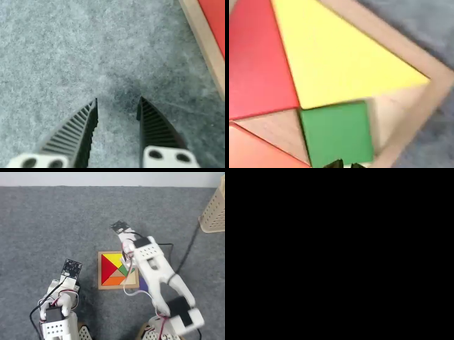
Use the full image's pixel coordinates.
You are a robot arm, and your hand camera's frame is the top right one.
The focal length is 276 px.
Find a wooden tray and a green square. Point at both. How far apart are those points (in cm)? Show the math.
Wooden tray: at (443, 80), depth ≈ 14.9 cm
Green square: at (336, 133), depth ≈ 15.4 cm
Gap across the image ≈ 6.5 cm
Depth gap = 15.4 − 14.9 = 0.5 cm
Distance = √(gap across the image² + depth gap²) = √(6.5² + 0.5²) = 6.5 cm
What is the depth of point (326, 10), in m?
0.14
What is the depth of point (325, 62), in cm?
14.5
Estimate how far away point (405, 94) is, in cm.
15.6
